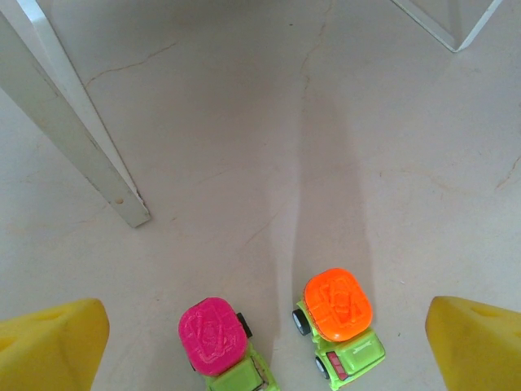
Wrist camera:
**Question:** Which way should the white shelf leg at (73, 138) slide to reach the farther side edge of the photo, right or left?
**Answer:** right

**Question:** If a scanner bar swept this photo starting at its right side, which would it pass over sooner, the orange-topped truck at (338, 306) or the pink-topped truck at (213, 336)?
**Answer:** the orange-topped truck

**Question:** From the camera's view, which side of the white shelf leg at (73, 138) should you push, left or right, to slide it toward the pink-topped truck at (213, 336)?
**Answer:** left

